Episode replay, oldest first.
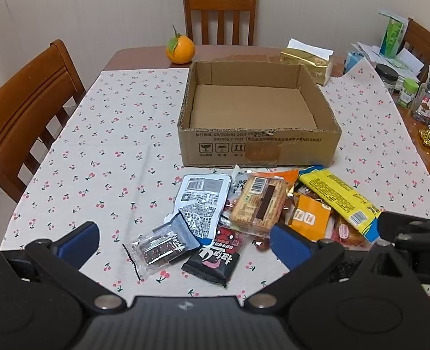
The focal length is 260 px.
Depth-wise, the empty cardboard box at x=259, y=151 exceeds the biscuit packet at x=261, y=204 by 0.068 m.
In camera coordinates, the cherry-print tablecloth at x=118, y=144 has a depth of 0.455 m.
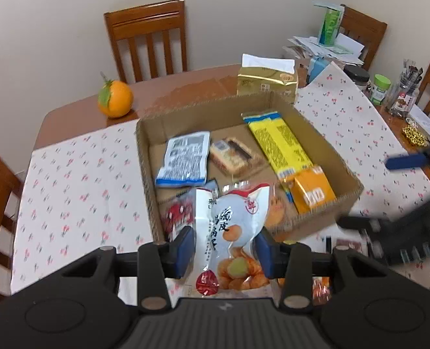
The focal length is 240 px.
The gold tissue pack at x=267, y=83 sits 0.482 m from the camera.
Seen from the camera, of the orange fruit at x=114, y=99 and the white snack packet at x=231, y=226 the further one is the orange fruit.
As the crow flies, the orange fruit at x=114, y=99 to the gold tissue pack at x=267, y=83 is 0.321 m.
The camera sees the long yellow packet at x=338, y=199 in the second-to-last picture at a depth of 0.338 m.
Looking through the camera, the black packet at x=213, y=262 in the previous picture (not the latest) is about 0.300 m away.
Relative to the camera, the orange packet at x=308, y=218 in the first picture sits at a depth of 0.330 m.
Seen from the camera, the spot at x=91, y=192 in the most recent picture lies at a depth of 0.361 m.
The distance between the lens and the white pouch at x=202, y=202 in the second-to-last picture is 0.357 m.
